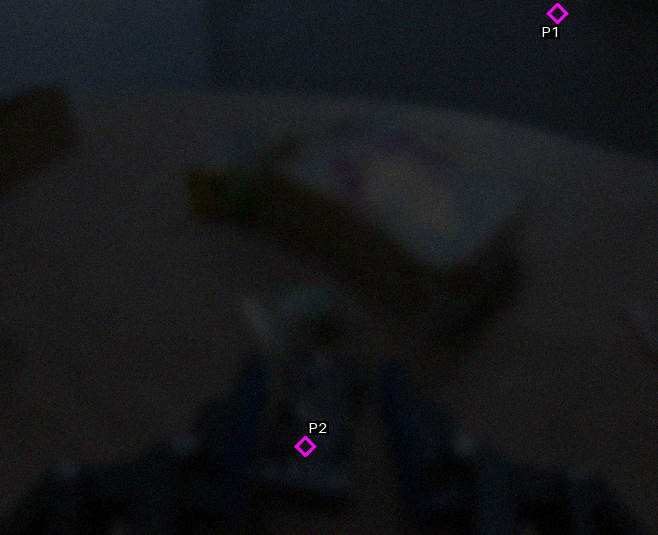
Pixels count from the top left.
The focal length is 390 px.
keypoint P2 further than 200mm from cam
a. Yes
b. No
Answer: b
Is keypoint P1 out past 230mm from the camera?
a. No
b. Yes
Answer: b
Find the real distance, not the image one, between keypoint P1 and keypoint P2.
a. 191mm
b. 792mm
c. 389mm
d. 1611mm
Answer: b
